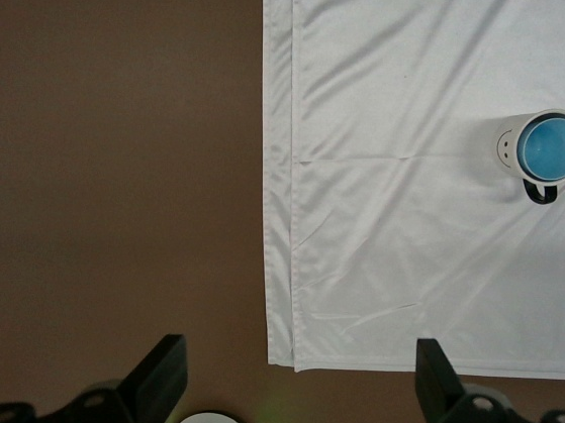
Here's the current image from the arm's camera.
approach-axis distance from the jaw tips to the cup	0.33 metres.
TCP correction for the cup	0.28 metres right, 0.11 metres up.
